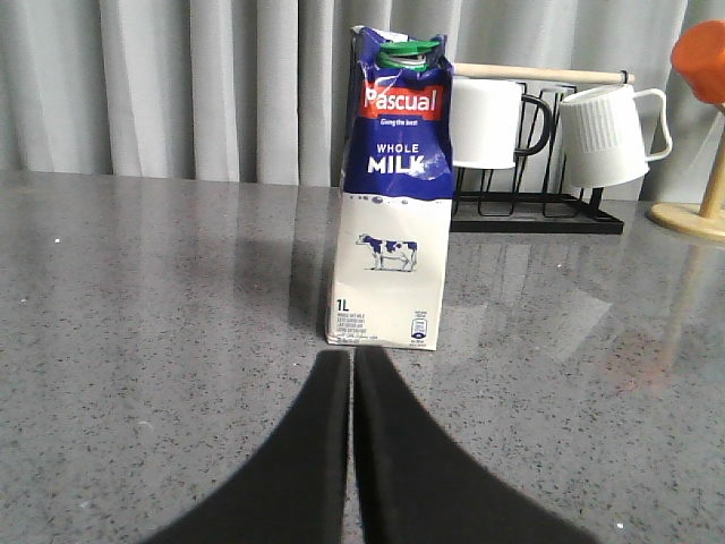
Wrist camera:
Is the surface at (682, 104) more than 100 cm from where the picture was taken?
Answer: nope
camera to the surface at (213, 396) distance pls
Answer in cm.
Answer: 31.2 cm
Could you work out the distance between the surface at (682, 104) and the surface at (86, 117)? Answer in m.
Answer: 0.806 m
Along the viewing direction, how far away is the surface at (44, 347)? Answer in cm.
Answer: 34.6 cm
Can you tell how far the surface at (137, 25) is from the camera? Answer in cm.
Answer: 67.6 cm
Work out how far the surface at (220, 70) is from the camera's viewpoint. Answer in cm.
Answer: 70.6 cm
